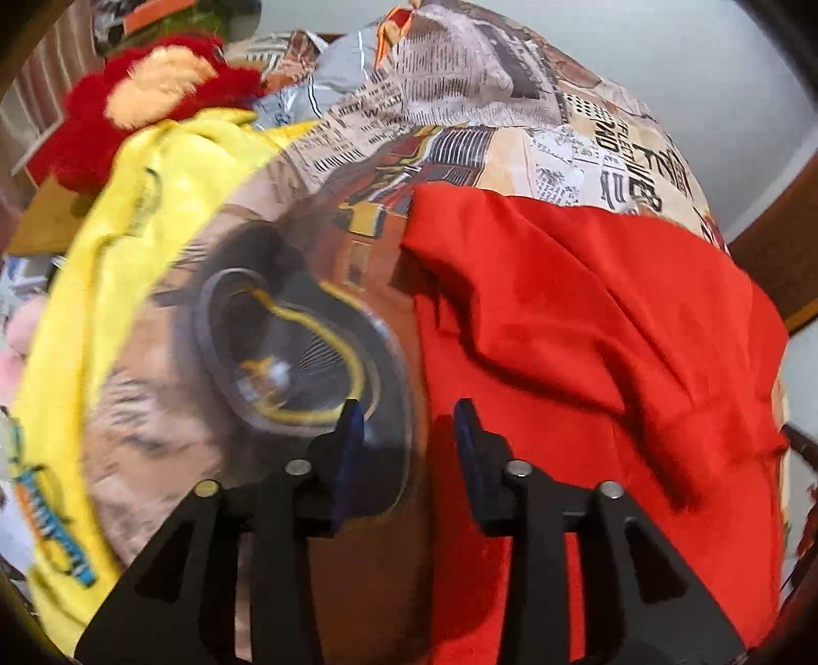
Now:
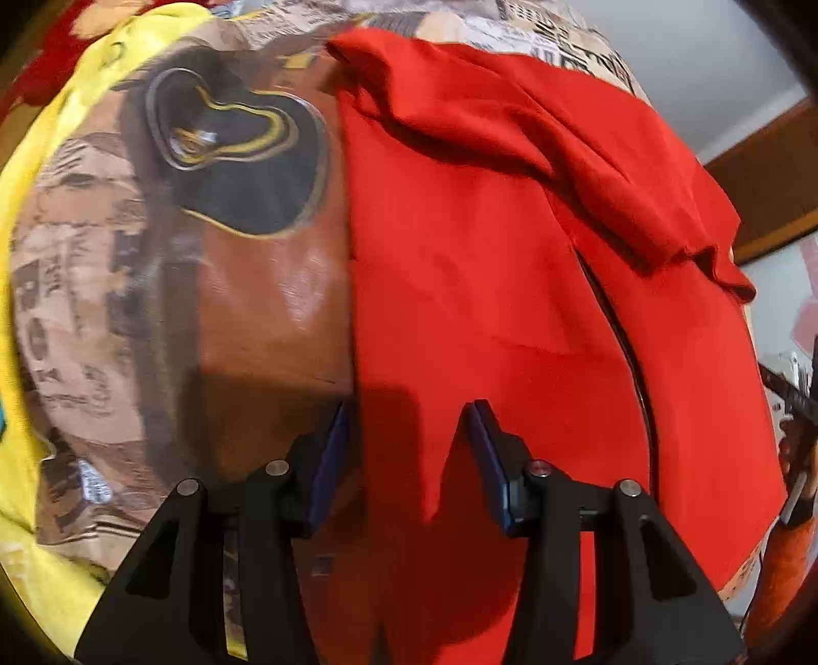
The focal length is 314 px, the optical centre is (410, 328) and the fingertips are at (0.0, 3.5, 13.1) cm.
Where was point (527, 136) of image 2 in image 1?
[608, 372]
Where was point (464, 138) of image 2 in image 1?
[548, 383]
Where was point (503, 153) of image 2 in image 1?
[584, 401]
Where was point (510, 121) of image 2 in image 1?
[594, 352]
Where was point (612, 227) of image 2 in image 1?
[667, 472]
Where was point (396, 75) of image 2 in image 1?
[481, 295]
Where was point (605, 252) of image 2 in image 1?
[653, 493]
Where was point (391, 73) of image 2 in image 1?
[475, 294]
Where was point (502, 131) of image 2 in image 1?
[586, 372]
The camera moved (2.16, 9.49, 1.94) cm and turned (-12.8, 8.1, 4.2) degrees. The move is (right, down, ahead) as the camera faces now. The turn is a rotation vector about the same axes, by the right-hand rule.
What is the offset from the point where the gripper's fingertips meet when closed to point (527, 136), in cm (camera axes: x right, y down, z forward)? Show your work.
In image 1: (608, 372)
Lens distortion: too large to triangulate
Estimated depth: about 15.3 cm
Right of the camera: about 7.0 cm
Down from the camera: about -11.5 cm
From the fingertips = (right, down, depth) - fingertips = (7.0, -11.5, 15.3) - (0.0, 3.5, 13.1) = (7.0, -15.0, 2.2) cm
Between the fingers? no
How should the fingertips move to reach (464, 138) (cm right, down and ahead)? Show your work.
In image 1: (548, 383)
Lens distortion: too large to triangulate
Estimated depth: about 15.3 cm
Right of the camera: about 3.1 cm
Down from the camera: about -10.8 cm
From the fingertips = (right, down, depth) - fingertips = (3.1, -10.8, 15.3) - (0.0, 3.5, 13.1) = (3.1, -14.3, 2.2) cm
Between the fingers? no
